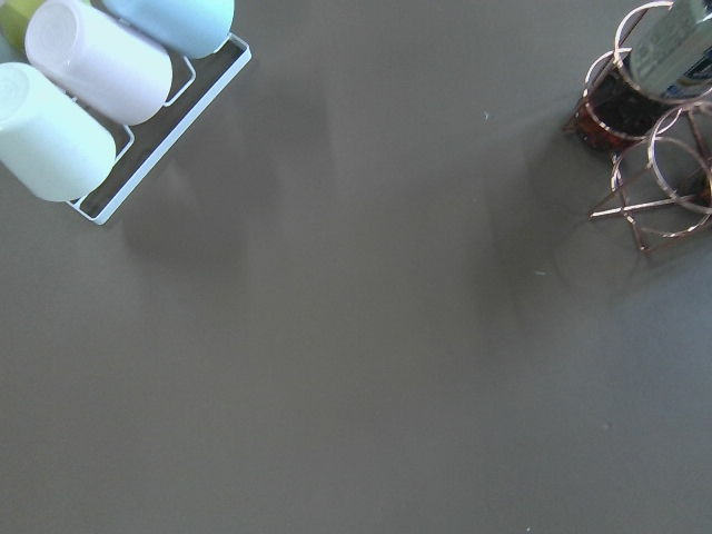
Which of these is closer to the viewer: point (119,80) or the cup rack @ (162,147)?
point (119,80)
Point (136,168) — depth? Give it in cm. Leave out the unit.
49.5
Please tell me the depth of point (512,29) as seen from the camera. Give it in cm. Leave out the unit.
53.0
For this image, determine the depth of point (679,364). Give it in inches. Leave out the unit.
17.8
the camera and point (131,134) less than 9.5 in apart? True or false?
False
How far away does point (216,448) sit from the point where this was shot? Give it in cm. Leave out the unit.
43.9
